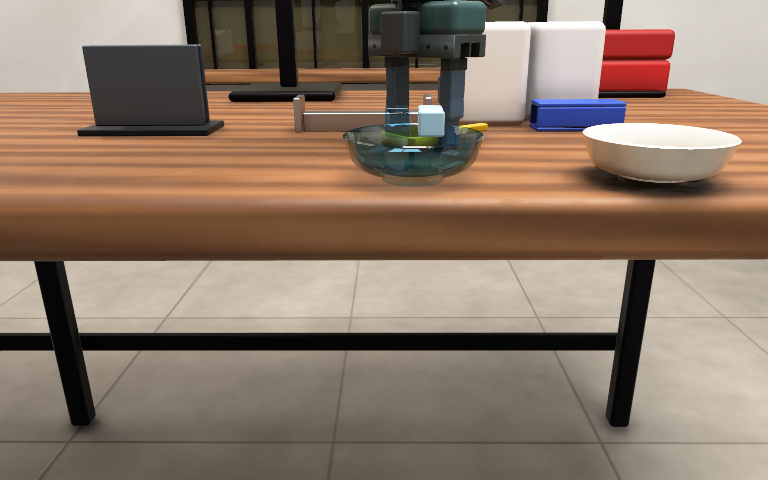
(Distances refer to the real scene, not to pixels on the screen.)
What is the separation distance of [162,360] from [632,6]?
1986 millimetres

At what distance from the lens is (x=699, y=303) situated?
1.951m

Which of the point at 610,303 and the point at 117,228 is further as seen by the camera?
the point at 610,303

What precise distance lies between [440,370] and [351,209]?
4.067 feet

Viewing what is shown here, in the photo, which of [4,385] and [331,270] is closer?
[4,385]

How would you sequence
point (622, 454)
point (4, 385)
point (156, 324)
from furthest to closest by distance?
point (156, 324)
point (4, 385)
point (622, 454)

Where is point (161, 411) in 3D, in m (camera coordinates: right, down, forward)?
(-0.544, 0.419, 1.417)

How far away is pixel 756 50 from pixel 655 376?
1.388m

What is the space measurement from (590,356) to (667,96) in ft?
2.827

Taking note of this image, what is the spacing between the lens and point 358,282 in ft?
7.002

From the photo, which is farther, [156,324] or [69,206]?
[156,324]

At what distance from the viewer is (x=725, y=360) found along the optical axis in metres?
1.616

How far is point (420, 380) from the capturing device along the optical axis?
1.534m

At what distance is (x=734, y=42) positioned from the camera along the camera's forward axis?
213.7 centimetres

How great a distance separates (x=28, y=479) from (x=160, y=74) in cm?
100.0

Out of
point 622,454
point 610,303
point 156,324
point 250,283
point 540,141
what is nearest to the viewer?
point 540,141

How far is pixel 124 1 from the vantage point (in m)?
2.114

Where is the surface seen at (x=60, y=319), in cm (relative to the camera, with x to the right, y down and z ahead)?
(-70.4, 17.3, 126.2)

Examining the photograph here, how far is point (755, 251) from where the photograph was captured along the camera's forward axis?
16.44 inches

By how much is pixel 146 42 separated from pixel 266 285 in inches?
39.84

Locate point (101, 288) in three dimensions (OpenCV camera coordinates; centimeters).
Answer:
(-102.3, 17.6, 210.0)

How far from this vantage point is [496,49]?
2.201 ft

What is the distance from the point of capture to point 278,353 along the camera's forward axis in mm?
1668
